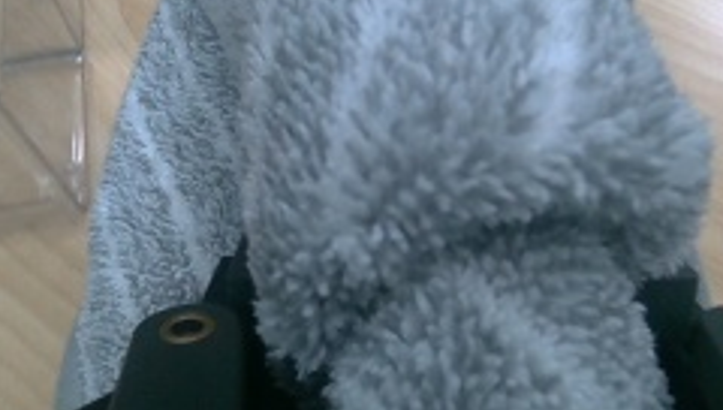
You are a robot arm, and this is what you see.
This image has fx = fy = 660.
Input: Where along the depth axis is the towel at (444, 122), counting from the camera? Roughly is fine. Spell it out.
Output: Three inches
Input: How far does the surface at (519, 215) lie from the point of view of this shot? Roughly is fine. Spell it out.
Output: Three inches
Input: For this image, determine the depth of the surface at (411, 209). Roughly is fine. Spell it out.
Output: Three inches
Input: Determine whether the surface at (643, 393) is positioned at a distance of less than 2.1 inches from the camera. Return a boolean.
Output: False
